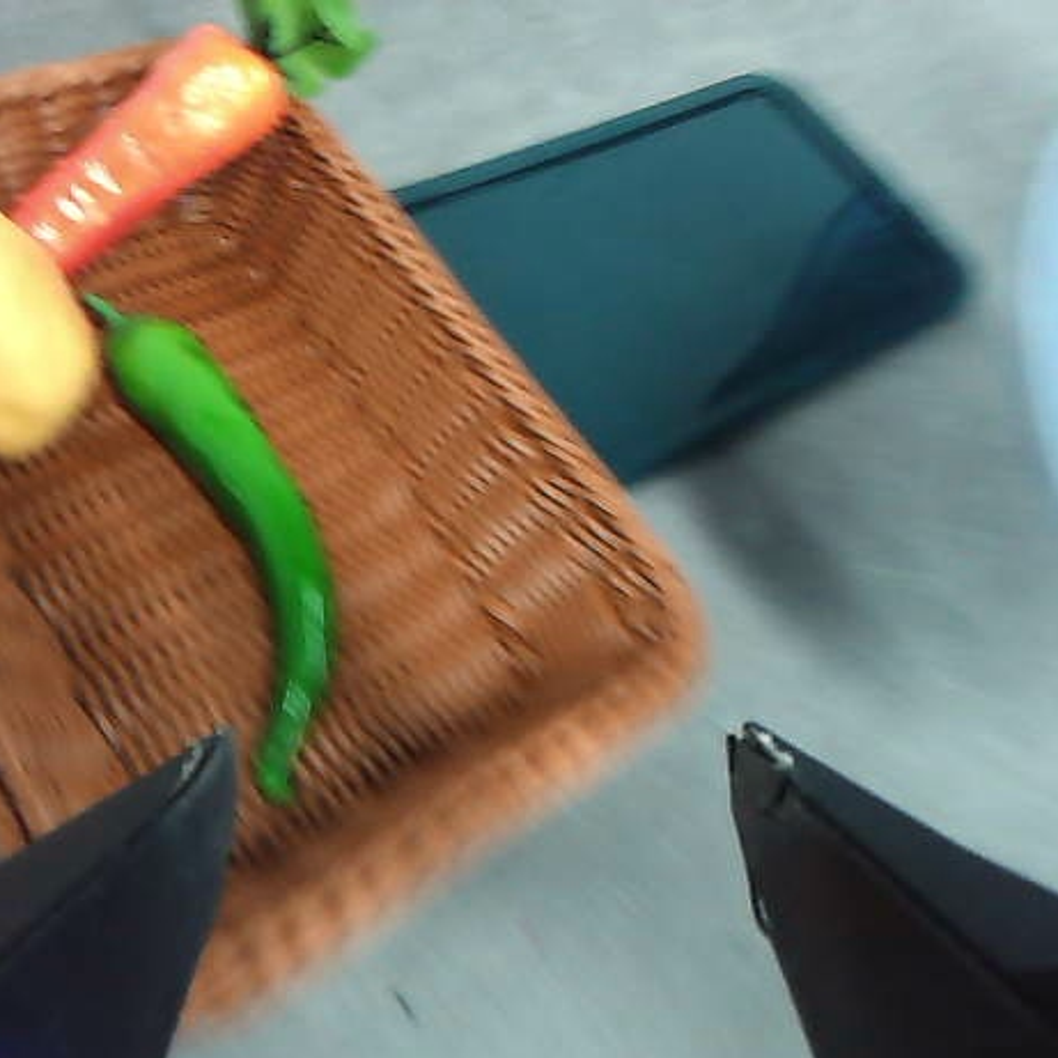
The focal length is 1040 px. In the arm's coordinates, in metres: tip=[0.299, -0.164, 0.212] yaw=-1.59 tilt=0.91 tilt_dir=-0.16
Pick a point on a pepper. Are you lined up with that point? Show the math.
Pepper: at (232, 496)
Going straight down, the gripper lands at: (367, 1001)
Error right in the picture ≈ -0.054 m
Error up in the picture ≈ 0.141 m
Picture right, in the arm's axes = (cos(yaw), sin(yaw)) = (cos(-1.59), sin(-1.59)) = (-0.019, -1.000)
Picture up, in the arm's axes = (-sin(yaw), cos(yaw)) = (1.000, -0.019)
Move = error right * picture right + error up * picture up = -0.054 * (-0.019, -1.000) + 0.141 * (1.000, -0.019) = (0.142, 0.051) m
New position = tip + move = (0.299, -0.164) + (0.142, 0.051) = (0.441, -0.113) m
Length of the move = sqrt(0.142^2 + 0.051^2) = 0.151 m
Lined up (within 0.02 m)? 0.151 >= 0.02, so no
